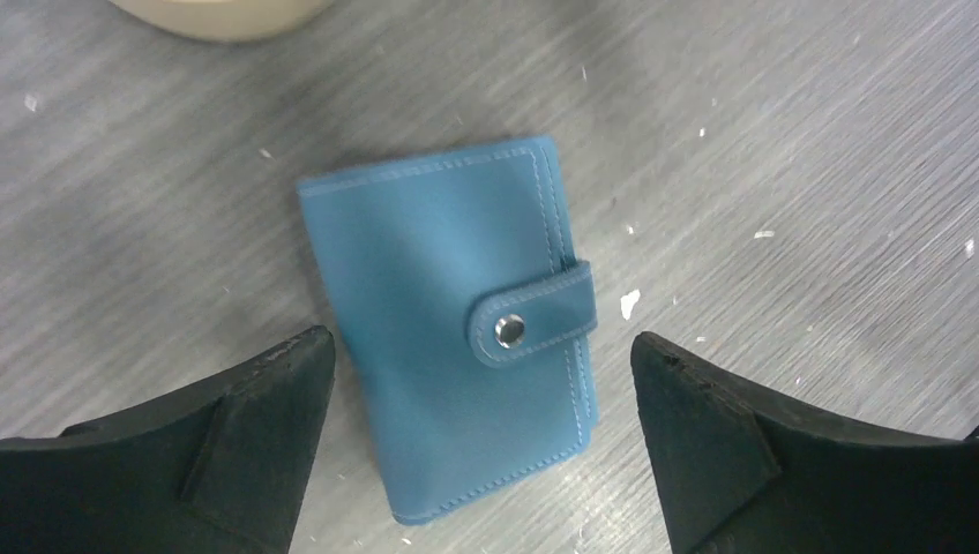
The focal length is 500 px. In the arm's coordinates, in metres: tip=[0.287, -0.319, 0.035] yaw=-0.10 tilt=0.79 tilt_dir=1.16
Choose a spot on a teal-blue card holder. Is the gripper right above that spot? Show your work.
Teal-blue card holder: pixel (439, 347)
Spot straight below the gripper: (481, 339)
Gap right in the image ≈ -0.014 m
Gap up in the image ≈ 0.001 m
Image right, in the arm's axes = (cos(yaw), sin(yaw)) = (cos(-0.10), sin(-0.10)) = (0.995, -0.100)
Image up, in the arm's axes = (-sin(yaw), cos(yaw)) = (0.100, 0.995)
Move = gap right × image right + gap up × image up = -0.014 × (0.995, -0.100) + 0.001 × (0.100, 0.995) = (-0.014, 0.002) m
Target = tip + move = (0.287, -0.319) + (-0.014, 0.002) = (0.273, -0.317) m
Distance to move = √((-0.014)² + 0.002²) = 0.014 m
Lined up (within 0.02 m)? 0.014 < 0.02, so yes
